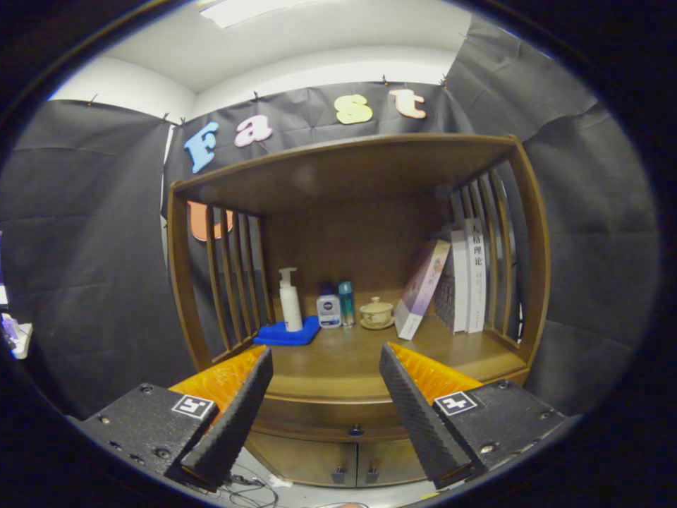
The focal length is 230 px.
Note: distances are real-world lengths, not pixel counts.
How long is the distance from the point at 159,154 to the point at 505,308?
5.491 ft

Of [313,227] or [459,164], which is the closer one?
[459,164]

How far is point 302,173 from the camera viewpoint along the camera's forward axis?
0.322 metres

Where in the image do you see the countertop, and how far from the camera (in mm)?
(352, 359), 374 mm

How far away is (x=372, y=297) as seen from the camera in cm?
54.3

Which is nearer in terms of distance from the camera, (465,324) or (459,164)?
(459,164)

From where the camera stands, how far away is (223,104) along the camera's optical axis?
111.6cm

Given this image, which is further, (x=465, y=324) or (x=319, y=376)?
(x=465, y=324)

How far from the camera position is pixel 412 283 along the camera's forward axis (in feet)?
1.634

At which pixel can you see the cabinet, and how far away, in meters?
(357,279), 0.583 meters

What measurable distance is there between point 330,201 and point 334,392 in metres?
0.452

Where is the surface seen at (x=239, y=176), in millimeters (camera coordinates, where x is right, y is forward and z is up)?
(-142, 291, 130)

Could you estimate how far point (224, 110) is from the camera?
104.2cm

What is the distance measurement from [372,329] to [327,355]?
15.8cm

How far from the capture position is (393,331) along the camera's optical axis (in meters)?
0.483

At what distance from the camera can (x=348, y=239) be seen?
58.0 centimetres

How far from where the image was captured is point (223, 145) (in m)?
0.993

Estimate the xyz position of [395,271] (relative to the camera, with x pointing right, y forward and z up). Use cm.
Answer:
(14.6, 56.9, -5.2)

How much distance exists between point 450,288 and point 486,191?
235 mm
